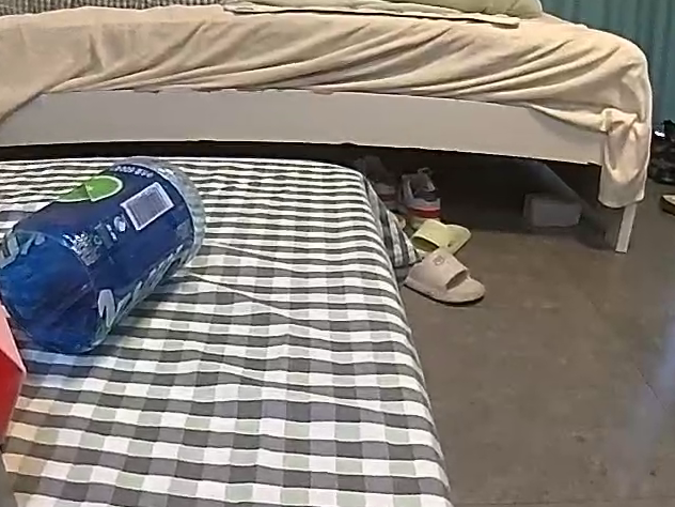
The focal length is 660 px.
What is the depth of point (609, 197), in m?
1.58
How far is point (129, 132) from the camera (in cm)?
161.9
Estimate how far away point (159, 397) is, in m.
0.28
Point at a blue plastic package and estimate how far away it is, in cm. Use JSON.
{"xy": [82, 260], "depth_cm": 28.1}
